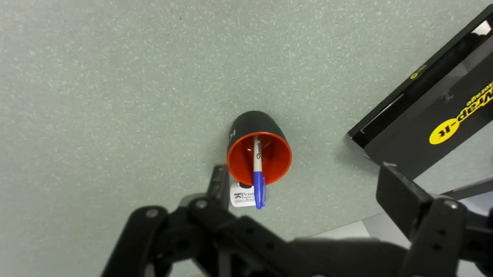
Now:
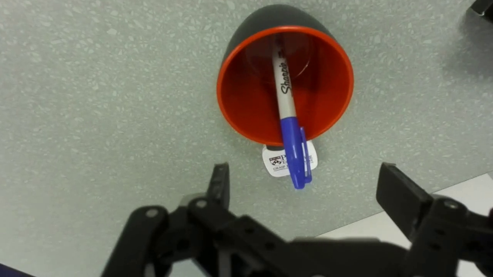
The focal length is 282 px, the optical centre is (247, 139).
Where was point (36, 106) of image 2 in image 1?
[89, 133]
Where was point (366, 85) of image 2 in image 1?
[296, 159]
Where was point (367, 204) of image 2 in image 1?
[287, 234]
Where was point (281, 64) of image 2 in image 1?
[258, 143]
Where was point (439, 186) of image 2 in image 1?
[330, 227]
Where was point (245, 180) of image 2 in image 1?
hidden
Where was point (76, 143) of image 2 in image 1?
[103, 162]
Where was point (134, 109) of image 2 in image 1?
[156, 148]
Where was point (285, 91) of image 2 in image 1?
[258, 157]
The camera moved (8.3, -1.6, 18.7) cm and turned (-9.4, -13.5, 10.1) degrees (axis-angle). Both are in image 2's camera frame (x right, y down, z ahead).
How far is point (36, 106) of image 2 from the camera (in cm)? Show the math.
Match in image 1: (89, 133)
Lens distortion: small
Without the rotation = (89, 133) rotated by (9.4, 13.5, -10.1) degrees = (164, 109)
Disparity in x = 164 - 36 = 128 px
Pixels from centre = 164 - 247 = -83 px
Depth = (focal length × move right - pixels from centre × move ahead) / disparity = (282 × 8.3 - (-83) × 18.7) / 128 = (2340.6 - (-1552.1)) / 128 = 3892.7 / 128 = 30.4 cm
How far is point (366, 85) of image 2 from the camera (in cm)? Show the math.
Match in image 1: (296, 159)
Lens distortion: small
Without the rotation = (296, 159) rotated by (9.4, 13.5, -10.1) degrees = (368, 97)
Disparity in y = 97 - 85 = 12 px
Pixels from centre = 97 - 139 = -42 px
Depth = (focal length × move down - pixels from centre × move ahead) / disparity = (282 × (-1.6) - (-42) × 18.7) / 12 = (-451.2 - (-785.4)) / 12 = 334.2 / 12 = 27.8 cm
